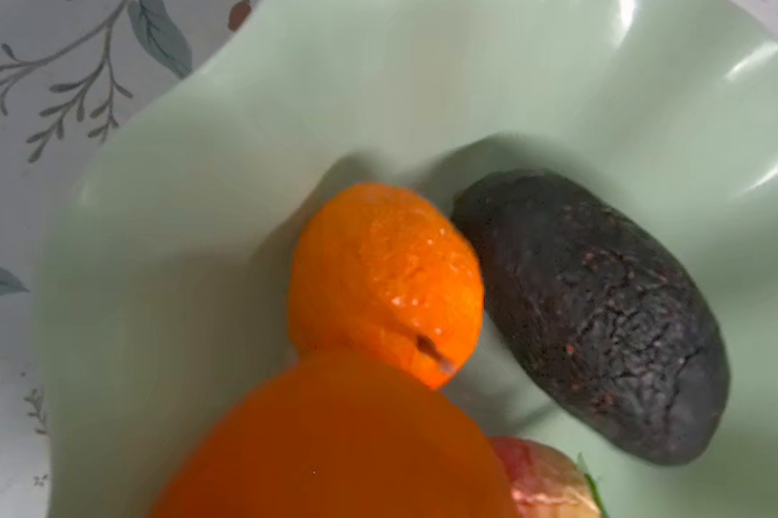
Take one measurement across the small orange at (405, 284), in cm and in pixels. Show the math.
Actual span ≈ 4.6 cm
Endpoints: (293, 256), (482, 304)
Span in pixels = √((482 − 293)² + (304 − 256)²) = 195 px
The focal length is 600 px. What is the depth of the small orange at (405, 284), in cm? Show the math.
Distance from the camera = focal length × actual span ÷ span in pixels = 600 × 4.6 ÷ 195 = 14.2 cm
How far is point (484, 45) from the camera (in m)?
0.15
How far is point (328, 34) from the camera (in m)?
0.13
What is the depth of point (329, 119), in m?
0.14
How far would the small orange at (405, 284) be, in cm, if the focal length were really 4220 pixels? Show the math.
Distance from the camera = focal length × actual span ÷ span in pixels = 4220 × 4.6 ÷ 195 = 99.5 cm
